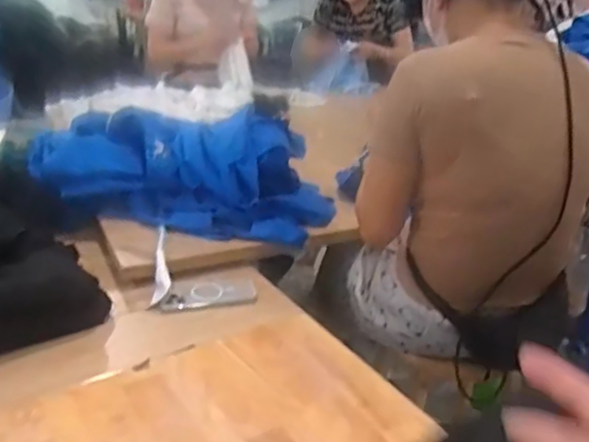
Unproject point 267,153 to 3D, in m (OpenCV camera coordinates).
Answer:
(-0.053, -0.133, 1.218)

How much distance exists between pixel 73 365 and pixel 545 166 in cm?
74.0

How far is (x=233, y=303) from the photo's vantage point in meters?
1.020

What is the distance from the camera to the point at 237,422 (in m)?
0.761

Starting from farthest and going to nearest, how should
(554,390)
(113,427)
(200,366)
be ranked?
1. (200,366)
2. (113,427)
3. (554,390)

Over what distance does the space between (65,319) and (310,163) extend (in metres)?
0.994

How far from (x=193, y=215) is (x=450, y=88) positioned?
53.8 cm

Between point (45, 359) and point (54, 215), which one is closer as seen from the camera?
point (45, 359)

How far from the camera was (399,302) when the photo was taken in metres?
1.100

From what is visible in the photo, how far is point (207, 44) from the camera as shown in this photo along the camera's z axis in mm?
2306

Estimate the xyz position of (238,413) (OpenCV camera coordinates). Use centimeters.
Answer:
(-7.0, 24.2, 77.6)

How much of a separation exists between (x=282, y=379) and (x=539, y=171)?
488mm

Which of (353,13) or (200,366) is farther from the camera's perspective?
(353,13)

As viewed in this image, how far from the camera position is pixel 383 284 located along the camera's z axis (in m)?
1.134

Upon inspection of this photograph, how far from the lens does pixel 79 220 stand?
1.203 m

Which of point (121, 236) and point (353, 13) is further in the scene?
point (353, 13)

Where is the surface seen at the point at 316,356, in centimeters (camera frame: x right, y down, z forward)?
(3.2, 19.8, 90.3)

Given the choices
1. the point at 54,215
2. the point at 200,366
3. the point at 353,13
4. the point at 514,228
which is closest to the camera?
the point at 200,366

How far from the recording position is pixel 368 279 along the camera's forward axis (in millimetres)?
1174

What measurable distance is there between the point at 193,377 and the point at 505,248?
524mm

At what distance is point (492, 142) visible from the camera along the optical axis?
910 millimetres

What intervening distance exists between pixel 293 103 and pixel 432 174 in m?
1.217

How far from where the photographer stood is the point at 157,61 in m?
2.299
